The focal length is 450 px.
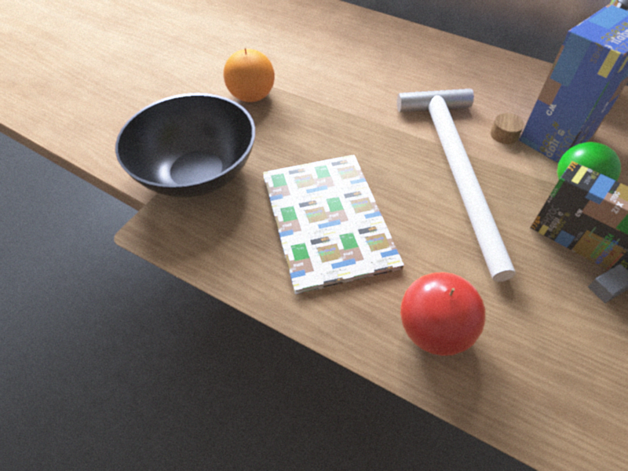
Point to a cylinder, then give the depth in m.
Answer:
(507, 128), 0.634 m

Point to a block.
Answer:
[610,283]

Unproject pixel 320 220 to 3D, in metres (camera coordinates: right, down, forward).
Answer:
(0.008, -0.018, 0.554)

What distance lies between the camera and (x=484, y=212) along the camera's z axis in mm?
539

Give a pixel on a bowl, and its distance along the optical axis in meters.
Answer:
[186,144], 0.643 meters

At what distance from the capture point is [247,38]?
2.706 feet

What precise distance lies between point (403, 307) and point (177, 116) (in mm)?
412

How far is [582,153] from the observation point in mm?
545

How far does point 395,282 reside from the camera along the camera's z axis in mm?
513

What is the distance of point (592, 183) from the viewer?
481 millimetres

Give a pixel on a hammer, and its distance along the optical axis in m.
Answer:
(463, 172), 0.581 m

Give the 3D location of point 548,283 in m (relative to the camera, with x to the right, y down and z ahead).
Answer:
(0.263, 0.054, 0.509)

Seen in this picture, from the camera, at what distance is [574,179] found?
0.48 metres

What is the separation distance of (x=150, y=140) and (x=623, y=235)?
582 mm

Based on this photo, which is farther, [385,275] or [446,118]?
[446,118]

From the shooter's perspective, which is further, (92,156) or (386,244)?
(92,156)

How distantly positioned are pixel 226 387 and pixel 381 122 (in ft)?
2.44

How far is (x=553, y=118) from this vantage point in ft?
1.94

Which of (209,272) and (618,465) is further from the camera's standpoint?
(209,272)

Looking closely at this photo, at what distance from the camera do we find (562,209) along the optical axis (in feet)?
1.67

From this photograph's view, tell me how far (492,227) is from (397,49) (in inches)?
16.55
